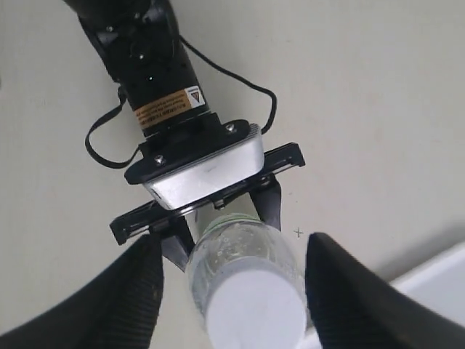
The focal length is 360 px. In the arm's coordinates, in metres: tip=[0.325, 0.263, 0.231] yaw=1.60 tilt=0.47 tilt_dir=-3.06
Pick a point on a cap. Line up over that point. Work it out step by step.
Cap: pixel (253, 309)
Spot straight below the gripper: (235, 242)
Gap right in the picture ≈ 0.006 m
Gap up in the picture ≈ -0.020 m
Picture right, in the arm's axes = (cos(yaw), sin(yaw)) = (cos(1.60), sin(1.60)) = (-0.029, 1.000)
Picture up, in the arm's axes = (-sin(yaw), cos(yaw)) = (-1.000, -0.029)
Move = gap right × picture right + gap up × picture up = 0.006 × (-0.029, 1.000) + (-0.020) × (-1.000, -0.029) = (0.020, 0.007) m
New position = tip + move = (0.325, 0.263) + (0.020, 0.007) = (0.345, 0.270) m
Distance to move = √(0.020² + 0.007²) = 0.021 m
Already lined up (within 0.02 m)? 0.021 ≥ 0.02, so no
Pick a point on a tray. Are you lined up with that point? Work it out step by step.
Tray: pixel (436, 283)
Spot straight below the gripper: (235, 242)
Gap right in the picture ≈ 0.207 m
Gap up in the picture ≈ -0.062 m
Picture right, in the arm's axes = (cos(yaw), sin(yaw)) = (cos(1.60), sin(1.60)) = (-0.029, 1.000)
Picture up, in the arm's axes = (-sin(yaw), cos(yaw)) = (-1.000, -0.029)
Move = gap right × picture right + gap up × picture up = 0.207 × (-0.029, 1.000) + (-0.062) × (-1.000, -0.029) = (0.056, 0.209) m
New position = tip + move = (0.325, 0.263) + (0.056, 0.209) = (0.381, 0.472) m
Distance to move = √(0.056² + 0.209²) = 0.216 m
Lined up (within 0.02 m)? 0.216 ≥ 0.02, so no
